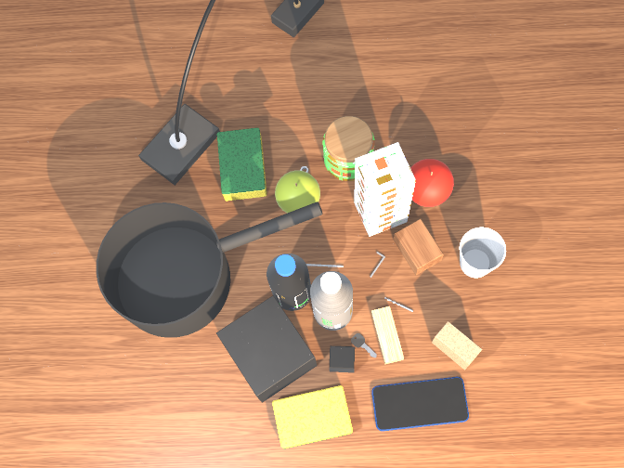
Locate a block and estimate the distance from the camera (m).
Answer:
(418, 246), 1.399 m

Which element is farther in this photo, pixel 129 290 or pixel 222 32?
pixel 222 32

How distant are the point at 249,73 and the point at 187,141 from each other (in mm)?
178

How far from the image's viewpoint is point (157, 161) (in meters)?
1.482

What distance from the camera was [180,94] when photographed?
1384 millimetres

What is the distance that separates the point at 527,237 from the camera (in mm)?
1440

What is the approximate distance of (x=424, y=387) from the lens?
4.478ft

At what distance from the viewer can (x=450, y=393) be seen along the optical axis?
1.361 meters

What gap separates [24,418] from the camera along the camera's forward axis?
138.4 centimetres

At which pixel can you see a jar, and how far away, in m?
(346, 146), 1.401 m

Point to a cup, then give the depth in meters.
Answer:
(481, 252), 1.432 meters

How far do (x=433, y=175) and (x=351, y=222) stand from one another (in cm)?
16.3

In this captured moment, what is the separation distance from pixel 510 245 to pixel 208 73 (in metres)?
0.619

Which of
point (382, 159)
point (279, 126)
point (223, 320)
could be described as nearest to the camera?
point (382, 159)

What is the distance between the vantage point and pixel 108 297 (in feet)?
4.388

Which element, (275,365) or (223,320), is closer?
(275,365)

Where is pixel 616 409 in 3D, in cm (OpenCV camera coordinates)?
(48.0, 27.6, 135.1)

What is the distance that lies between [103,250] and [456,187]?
23.66 inches

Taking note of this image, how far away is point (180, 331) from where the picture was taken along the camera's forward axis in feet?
4.517

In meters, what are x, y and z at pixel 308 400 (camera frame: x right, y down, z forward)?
(-0.005, 0.262, 1.342)
